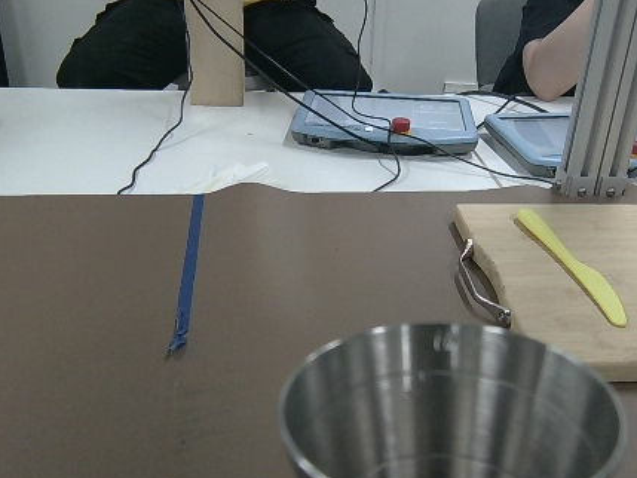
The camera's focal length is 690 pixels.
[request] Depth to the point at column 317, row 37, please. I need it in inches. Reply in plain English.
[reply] The point at column 317, row 37 sits 57.9 inches from the camera.
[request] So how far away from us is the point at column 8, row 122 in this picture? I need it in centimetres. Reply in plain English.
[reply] Relative to the camera, the point at column 8, row 122 sits at a depth of 113.9 centimetres.
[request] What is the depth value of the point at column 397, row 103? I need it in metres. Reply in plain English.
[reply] In camera coordinates, the point at column 397, row 103 has a depth of 1.201 metres.
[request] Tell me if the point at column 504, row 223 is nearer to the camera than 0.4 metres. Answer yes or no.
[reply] No.
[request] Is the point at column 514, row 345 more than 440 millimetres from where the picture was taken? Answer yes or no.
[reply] No.
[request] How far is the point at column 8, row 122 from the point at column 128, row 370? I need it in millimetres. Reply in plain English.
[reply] Going straight from the point at column 8, row 122 to the point at column 128, row 370 covers 828 millimetres.
